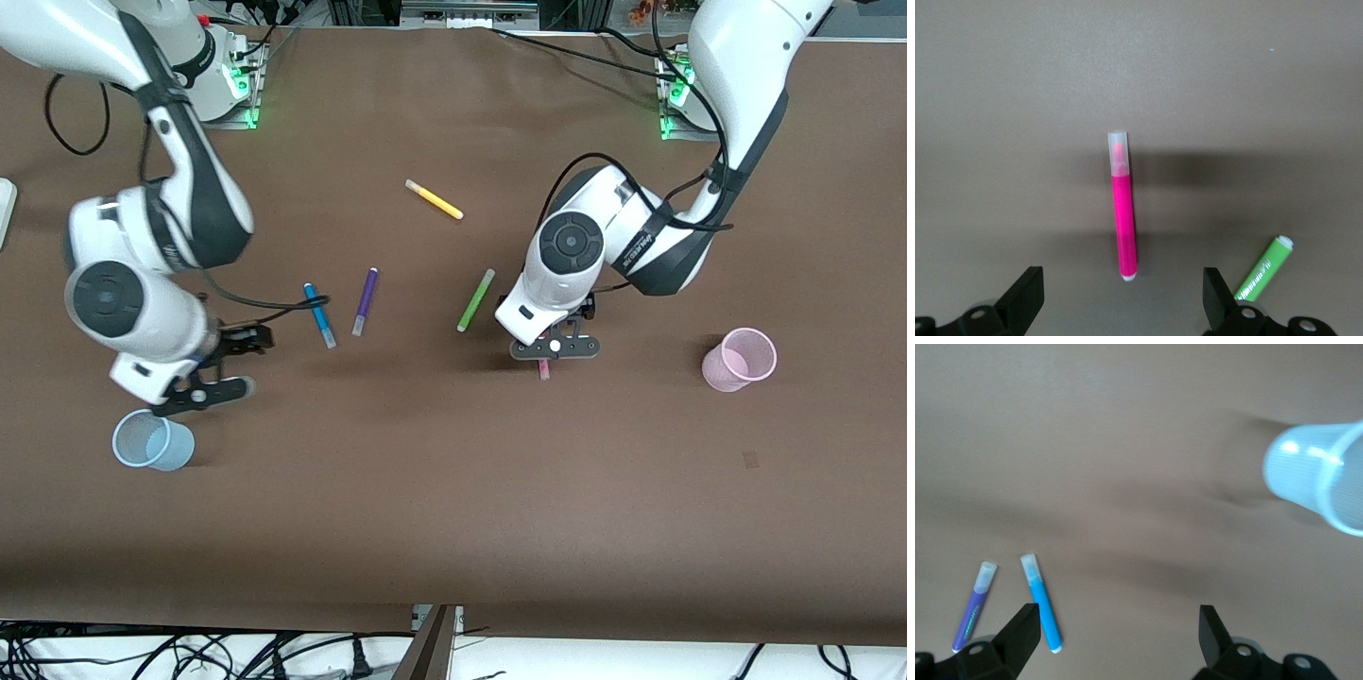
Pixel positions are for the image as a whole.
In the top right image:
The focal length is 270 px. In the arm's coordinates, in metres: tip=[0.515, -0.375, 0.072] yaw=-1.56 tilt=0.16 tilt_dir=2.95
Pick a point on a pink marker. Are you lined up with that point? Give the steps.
Pink marker: at (1125, 214)
Spot straight below the gripper: (1131, 223)
Error right in the picture ≈ -0.005 m
Error up in the picture ≈ 0.008 m
Picture right, in the arm's axes = (cos(yaw), sin(yaw)) = (cos(-1.56), sin(-1.56)) = (0.011, -1.000)
Picture up, in the arm's axes = (-sin(yaw), cos(yaw)) = (1.000, 0.011)
Move = error right * picture right + error up * picture up = -0.005 * (0.011, -1.000) + 0.008 * (1.000, 0.011) = (0.008, 0.005) m
Target = tip + move = (0.515, -0.375) + (0.008, 0.005) = (0.523, -0.370) m
Distance to move = sqrt(0.008^2 + 0.005^2) = 0.009 m
Lined up (within 0.02 m)? 0.009 < 0.02, so yes
